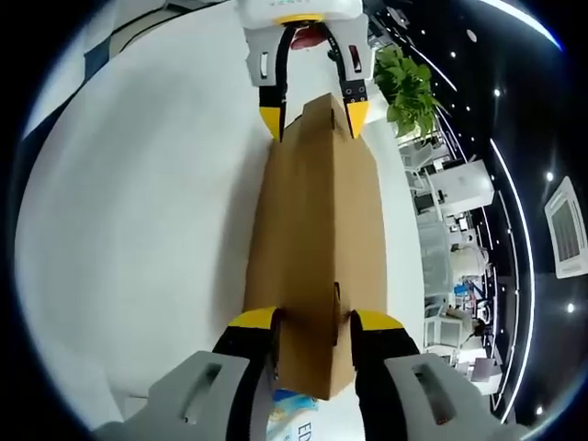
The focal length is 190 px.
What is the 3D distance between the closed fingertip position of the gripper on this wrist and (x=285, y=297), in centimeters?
2.7

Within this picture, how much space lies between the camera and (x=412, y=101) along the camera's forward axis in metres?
0.46

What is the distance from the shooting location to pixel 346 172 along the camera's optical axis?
160 millimetres

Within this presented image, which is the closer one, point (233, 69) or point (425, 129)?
point (233, 69)

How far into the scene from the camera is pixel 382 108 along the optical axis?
550 millimetres

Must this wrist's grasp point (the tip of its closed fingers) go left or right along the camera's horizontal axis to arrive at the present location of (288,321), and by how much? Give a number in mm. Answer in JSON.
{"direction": "left", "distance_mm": 23}

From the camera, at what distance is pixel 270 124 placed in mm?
172

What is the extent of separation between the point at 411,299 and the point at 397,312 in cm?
18.2

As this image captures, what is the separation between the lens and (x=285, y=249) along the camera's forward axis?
0.488 ft

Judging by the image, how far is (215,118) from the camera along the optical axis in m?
0.21

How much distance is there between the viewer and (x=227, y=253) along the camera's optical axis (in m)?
0.19

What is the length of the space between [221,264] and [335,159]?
14.9 cm

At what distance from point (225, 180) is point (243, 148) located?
0.192ft

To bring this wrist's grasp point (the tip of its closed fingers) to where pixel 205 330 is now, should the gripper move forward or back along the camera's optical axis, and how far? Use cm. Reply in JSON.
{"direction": "forward", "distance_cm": 2.4}

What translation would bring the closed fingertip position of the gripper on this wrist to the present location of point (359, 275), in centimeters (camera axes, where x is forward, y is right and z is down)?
(1.3, 3.0, -1.7)

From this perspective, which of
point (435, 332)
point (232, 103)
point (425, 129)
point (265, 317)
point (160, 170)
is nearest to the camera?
point (265, 317)

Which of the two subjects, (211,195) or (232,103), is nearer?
(211,195)

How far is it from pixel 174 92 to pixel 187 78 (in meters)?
0.04

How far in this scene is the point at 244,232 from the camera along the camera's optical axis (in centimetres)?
21.3

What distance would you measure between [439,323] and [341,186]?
2.22m

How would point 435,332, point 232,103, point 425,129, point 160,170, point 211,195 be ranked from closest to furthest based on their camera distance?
point 160,170 → point 211,195 → point 232,103 → point 425,129 → point 435,332

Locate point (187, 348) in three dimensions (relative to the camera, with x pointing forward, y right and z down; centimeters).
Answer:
(13.1, -11.2, 11.7)

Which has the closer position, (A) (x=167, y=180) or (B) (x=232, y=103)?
(A) (x=167, y=180)

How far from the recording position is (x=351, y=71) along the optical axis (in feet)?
0.40

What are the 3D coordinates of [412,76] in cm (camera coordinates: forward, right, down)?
(40.8, 33.5, -47.0)

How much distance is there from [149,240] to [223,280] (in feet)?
0.28

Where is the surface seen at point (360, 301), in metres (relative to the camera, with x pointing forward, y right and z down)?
(0.134, 0.041, 0.057)
